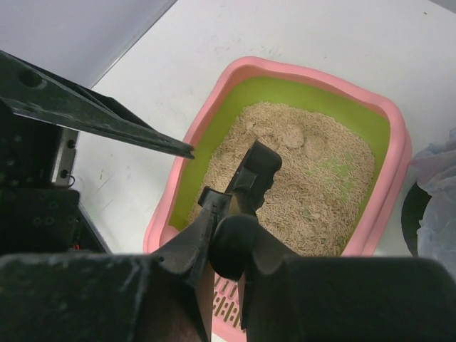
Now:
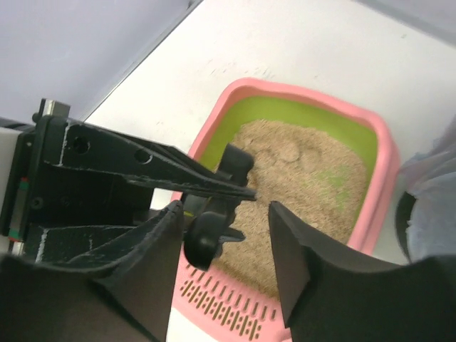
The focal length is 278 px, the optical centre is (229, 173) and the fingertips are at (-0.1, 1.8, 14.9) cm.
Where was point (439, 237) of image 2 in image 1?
[454, 243]
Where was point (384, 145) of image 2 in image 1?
[396, 134]
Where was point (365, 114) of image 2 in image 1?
[377, 100]
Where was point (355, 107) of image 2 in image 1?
[367, 92]
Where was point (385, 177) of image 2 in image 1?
[396, 169]
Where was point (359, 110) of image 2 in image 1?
[371, 96]
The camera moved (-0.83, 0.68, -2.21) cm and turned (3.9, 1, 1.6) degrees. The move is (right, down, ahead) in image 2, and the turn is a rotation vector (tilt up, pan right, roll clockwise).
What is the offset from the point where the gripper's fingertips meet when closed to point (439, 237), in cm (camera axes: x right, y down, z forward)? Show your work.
Same point in image 1: (454, 243)
Lens distortion: small
With the camera's turn undone = (454, 243) rotated by (-3.9, -1, -1.6) degrees = (452, 256)
Disparity in y = 256 - 237 = 19 px
Pixels from centre = 256 - 173 = 83 px
Depth = (focal length * move down - pixels from centre * move ahead) / disparity = (278 * 0.68 - 83 * (-2.21)) / 19 = (189.04 - (-183.43)) / 19 = 372.47 / 19 = 19.6 cm
Right of the camera ≈ 15.1 cm
Down from the camera ≈ 4.6 cm
Offset = (right, down, depth) - fingertips = (15.1, 4.6, 19.6) - (-0.1, 1.8, 14.9) = (15.2, 2.8, 4.7) cm
If I closed now, would that point be between the fingertips? no
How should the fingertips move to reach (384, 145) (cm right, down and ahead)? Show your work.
Same point in image 1: (396, 134)
Lens distortion: small
With the camera's turn undone = (396, 134) rotated by (-3.9, -1, -1.6) degrees = (387, 149)
Disparity in y = 149 - 145 = 4 px, too small to triangulate
Depth by eye ≈ 31.1 cm
Right of the camera ≈ 17.5 cm
Down from the camera ≈ -3.1 cm
Offset = (right, down, depth) - fingertips = (17.5, -3.1, 31.1) - (-0.1, 1.8, 14.9) = (17.6, -4.9, 16.2) cm
If I closed now, would that point be between the fingertips? no
